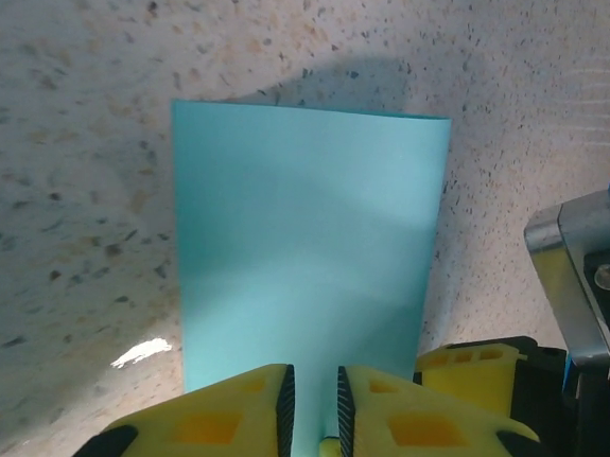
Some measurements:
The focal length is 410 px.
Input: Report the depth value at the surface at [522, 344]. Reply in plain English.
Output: It's roughly 0.171 m from the lens.
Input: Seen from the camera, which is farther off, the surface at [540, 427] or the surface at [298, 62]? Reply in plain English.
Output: The surface at [540, 427] is more distant.
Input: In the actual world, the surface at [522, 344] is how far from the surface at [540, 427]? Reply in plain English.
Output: My estimate is 0.032 m.
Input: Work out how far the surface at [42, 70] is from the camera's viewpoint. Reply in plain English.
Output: Depth: 0.073 m.
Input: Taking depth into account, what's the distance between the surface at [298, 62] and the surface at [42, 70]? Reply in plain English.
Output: Estimated: 0.062 m.
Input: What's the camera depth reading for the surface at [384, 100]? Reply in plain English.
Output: Roughly 0.142 m.
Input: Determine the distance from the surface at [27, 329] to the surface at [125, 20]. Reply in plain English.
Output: Approximately 0.063 m.
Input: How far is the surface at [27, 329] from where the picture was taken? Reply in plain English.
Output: Somewhere near 0.080 m.
